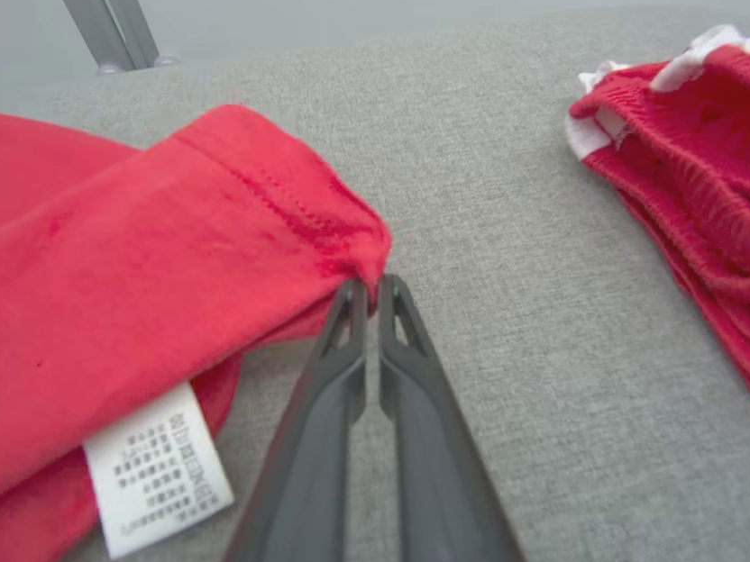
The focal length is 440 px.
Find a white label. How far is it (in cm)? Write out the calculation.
Position in the image: (158, 467)
Edge pixels: (94, 493), (214, 445)
Apparent span = √((214 − 94)² + (493 − 445)²) = 129 px
True span ≈ 2.6 cm
Distance from the camera = focal length × true span / apparent span = 440 × 2.6 / 129 = 8.9 cm
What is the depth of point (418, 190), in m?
0.171
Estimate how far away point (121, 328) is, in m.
0.102
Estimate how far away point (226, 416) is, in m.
0.119
